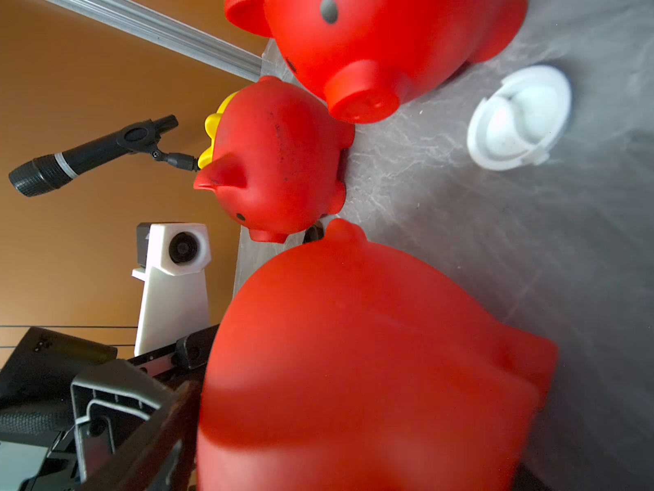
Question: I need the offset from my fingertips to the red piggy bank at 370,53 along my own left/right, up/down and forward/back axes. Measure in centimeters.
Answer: right by 2.0; up by 10.0; forward by 5.8

